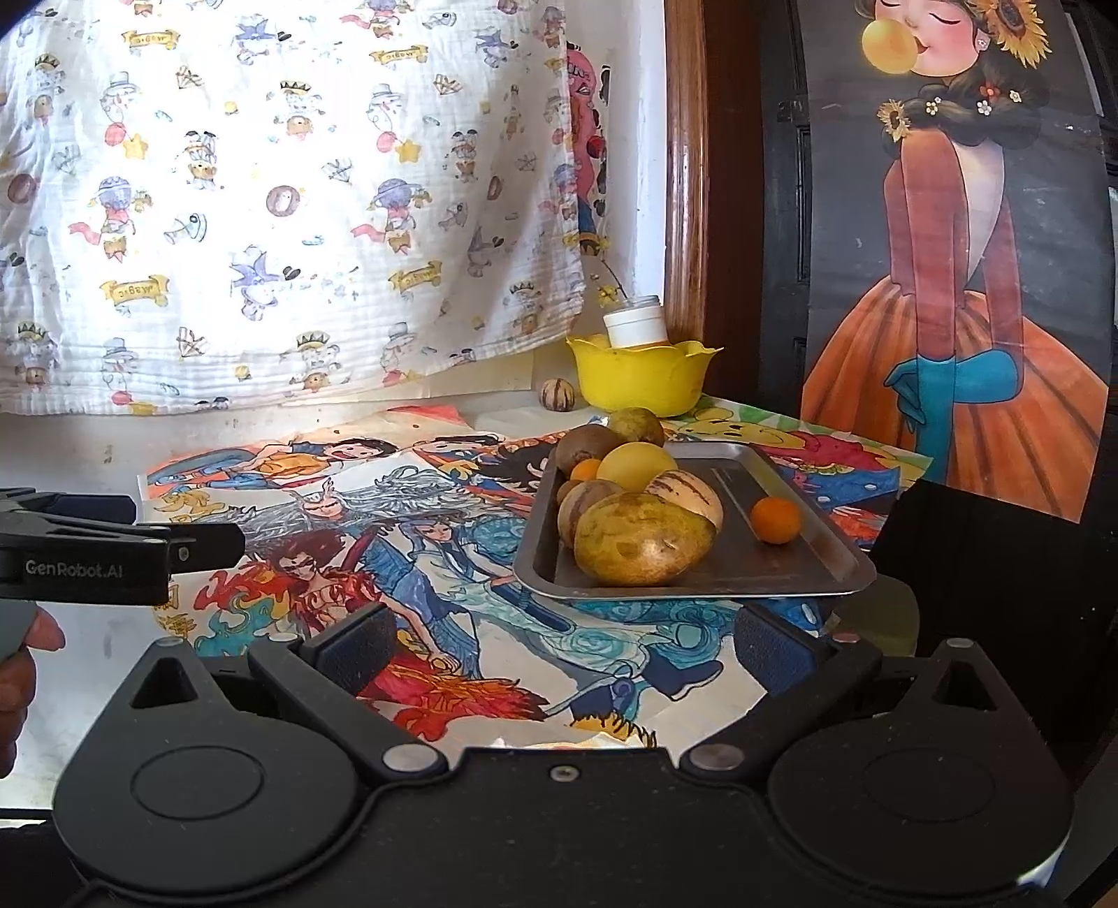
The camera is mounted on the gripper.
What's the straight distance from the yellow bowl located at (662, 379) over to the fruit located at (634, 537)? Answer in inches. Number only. 17.0
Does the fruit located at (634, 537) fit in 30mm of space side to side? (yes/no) no
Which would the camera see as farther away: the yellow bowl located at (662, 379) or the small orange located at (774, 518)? yellow bowl
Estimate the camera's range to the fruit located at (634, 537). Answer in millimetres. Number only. 250
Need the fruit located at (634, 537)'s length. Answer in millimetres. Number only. 74
